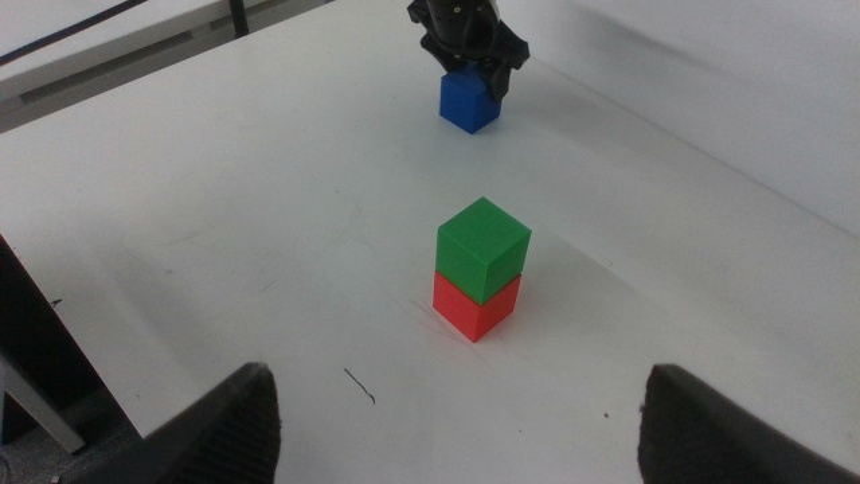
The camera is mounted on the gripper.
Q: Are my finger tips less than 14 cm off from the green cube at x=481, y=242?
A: No.
